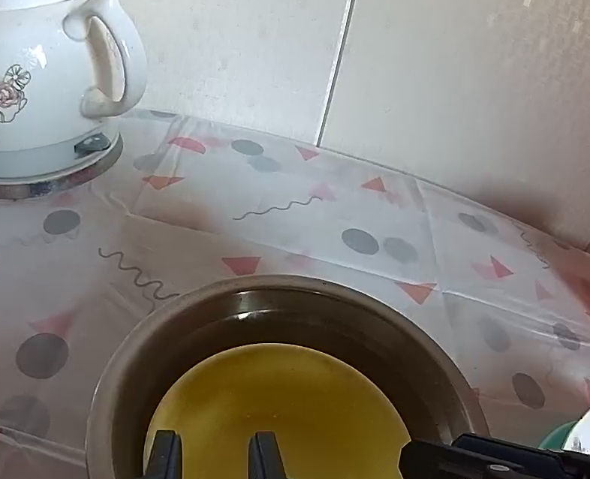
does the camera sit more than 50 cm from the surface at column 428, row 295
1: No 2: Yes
1
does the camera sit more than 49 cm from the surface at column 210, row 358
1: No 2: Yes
1
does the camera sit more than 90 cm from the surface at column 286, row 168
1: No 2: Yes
1
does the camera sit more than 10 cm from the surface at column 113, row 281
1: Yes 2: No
1
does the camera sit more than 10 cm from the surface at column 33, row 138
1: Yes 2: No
1
